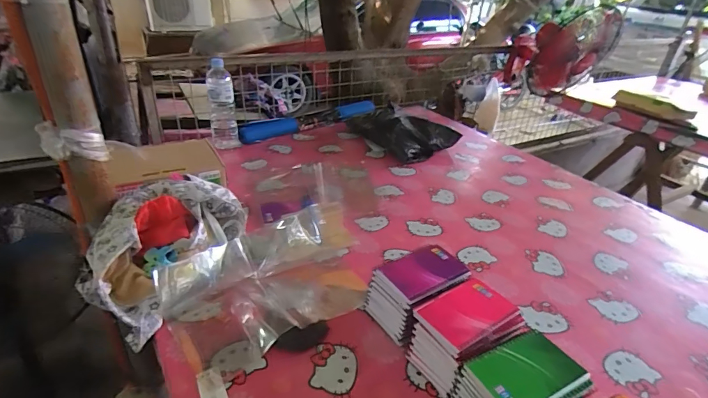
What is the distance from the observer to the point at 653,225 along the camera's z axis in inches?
39.25

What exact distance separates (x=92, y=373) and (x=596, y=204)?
1739 millimetres

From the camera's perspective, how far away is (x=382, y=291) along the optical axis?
625 millimetres

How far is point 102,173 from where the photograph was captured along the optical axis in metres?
0.685

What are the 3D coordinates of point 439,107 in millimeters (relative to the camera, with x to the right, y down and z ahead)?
(397, -425, 1844)

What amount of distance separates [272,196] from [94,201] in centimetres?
39.6

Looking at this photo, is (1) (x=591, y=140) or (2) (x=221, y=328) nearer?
(2) (x=221, y=328)

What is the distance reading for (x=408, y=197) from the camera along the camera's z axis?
1063 millimetres

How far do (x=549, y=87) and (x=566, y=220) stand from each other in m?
1.180

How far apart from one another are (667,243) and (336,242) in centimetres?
78.4

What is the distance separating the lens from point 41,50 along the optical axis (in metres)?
0.591

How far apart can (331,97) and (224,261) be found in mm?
1014

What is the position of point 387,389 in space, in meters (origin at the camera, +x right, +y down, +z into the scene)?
(0.047, 0.273, 0.568)

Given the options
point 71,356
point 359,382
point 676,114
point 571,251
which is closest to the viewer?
point 359,382

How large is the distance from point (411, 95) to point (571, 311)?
1.365 m

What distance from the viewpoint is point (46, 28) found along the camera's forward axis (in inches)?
21.84

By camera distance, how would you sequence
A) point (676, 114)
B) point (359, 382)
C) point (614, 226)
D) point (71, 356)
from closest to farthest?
point (359, 382)
point (614, 226)
point (71, 356)
point (676, 114)

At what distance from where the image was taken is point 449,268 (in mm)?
637

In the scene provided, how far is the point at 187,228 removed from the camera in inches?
28.90

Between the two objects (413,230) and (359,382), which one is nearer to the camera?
(359,382)

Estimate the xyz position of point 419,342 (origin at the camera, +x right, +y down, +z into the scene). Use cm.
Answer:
(9.6, 21.0, 58.1)

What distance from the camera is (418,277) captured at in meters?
0.612

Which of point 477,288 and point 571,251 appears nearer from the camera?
point 477,288
